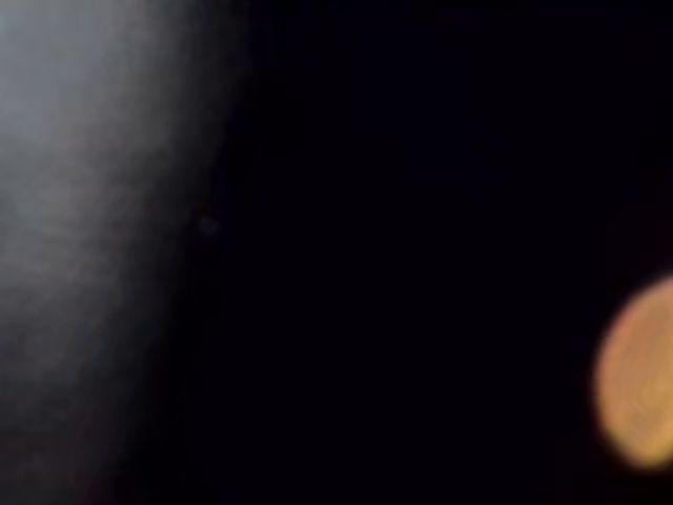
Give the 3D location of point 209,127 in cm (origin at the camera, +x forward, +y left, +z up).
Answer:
(6.1, 2.0, 2.6)

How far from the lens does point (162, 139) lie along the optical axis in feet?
0.23

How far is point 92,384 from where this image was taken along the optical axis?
7.3 centimetres

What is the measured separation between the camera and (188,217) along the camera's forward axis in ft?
0.25

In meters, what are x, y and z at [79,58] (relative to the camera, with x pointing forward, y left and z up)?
(0.057, 0.041, 0.036)

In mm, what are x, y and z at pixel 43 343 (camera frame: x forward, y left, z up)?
(68, 56, -16)

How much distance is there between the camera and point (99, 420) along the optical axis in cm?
7.5

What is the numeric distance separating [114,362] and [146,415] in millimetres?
16

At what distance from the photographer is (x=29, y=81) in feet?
0.18

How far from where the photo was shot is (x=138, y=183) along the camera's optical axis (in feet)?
0.23

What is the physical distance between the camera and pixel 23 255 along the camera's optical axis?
0.06 metres

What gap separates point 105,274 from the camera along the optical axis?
0.231ft

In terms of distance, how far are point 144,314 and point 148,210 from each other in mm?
24

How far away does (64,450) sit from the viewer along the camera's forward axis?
0.07 metres

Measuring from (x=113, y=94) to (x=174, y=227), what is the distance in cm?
2.7
